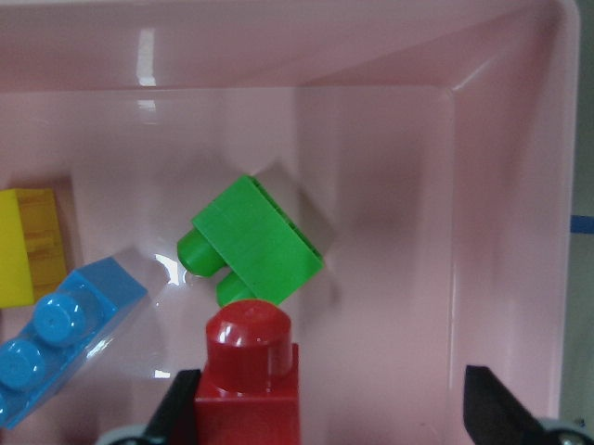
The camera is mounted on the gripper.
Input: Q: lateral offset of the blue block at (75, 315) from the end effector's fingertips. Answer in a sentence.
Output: The side-to-side move that centers the gripper on the blue block at (75, 315) is 11.8cm to the left.
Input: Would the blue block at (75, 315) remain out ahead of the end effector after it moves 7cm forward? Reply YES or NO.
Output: NO.
